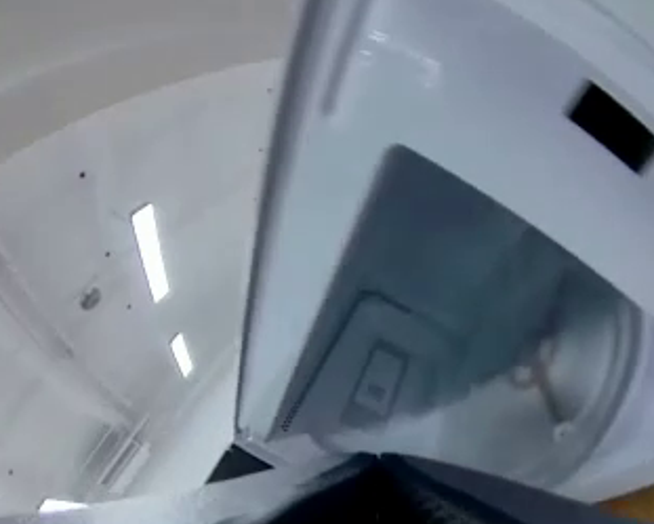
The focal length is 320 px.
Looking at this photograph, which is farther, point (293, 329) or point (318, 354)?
point (318, 354)

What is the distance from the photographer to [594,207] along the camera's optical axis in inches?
2.47

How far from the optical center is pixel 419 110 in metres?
0.073

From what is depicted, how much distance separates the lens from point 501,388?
264 mm

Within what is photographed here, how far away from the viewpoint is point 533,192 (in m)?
0.069

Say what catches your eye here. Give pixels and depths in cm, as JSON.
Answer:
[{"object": "plate", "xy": [598, 360], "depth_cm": 16.2}]

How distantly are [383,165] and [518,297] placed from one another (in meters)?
0.317

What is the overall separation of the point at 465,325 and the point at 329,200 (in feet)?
1.303

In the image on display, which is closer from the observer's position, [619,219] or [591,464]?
[619,219]

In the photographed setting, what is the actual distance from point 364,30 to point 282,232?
7.0 cm

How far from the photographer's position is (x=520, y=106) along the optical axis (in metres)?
0.061

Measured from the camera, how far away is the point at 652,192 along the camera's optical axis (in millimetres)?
53

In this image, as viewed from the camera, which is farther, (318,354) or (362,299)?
(362,299)

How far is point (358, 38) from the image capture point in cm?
7.1

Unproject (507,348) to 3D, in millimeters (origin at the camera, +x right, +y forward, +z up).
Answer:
(190, 291, -90)

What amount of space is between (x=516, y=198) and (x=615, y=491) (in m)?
0.188

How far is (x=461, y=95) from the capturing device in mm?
67

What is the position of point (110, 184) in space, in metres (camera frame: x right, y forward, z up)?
(-2.105, 2.836, 0.776)
